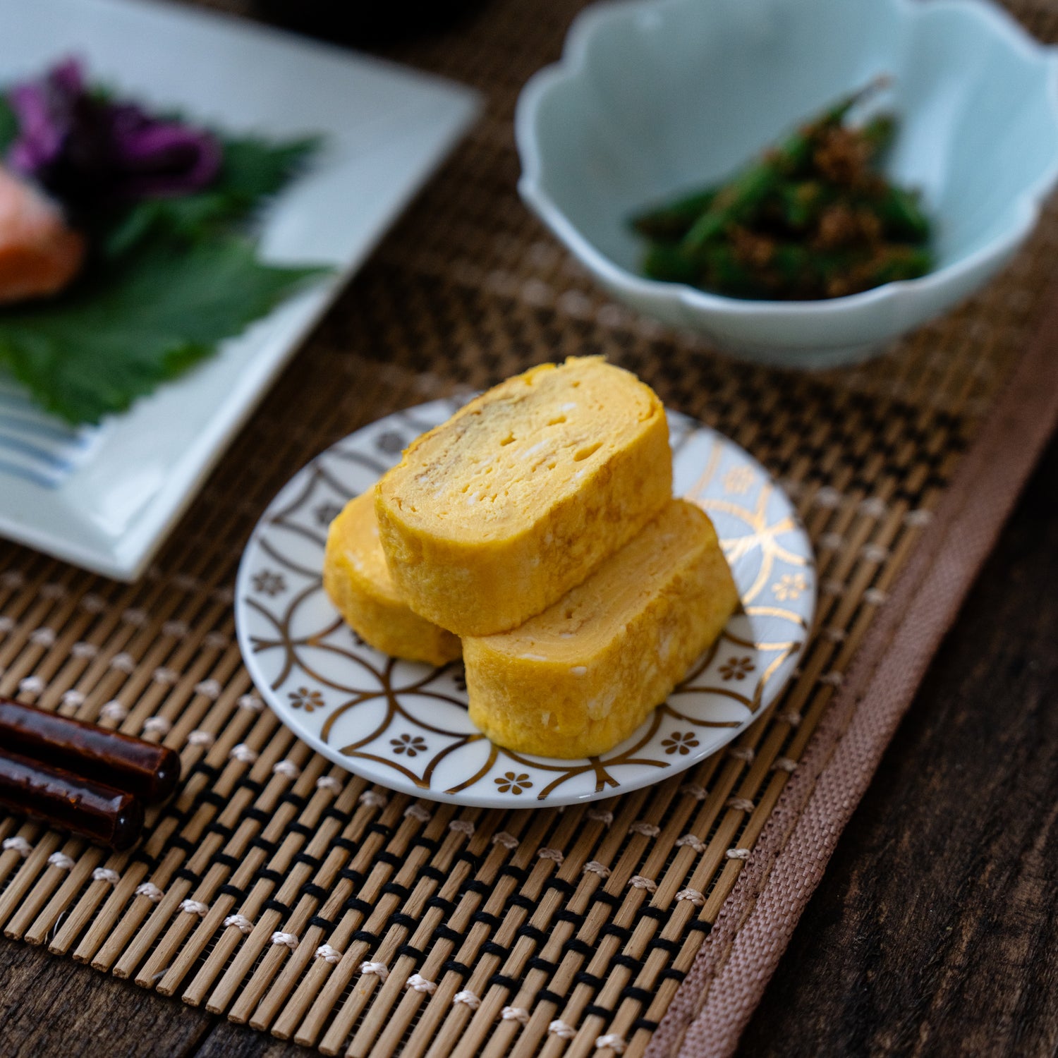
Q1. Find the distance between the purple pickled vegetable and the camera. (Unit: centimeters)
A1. 44.6 centimetres

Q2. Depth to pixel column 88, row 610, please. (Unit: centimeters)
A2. 37.3 centimetres

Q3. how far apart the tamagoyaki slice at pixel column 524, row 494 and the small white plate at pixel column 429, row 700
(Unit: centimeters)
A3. 4.5 centimetres

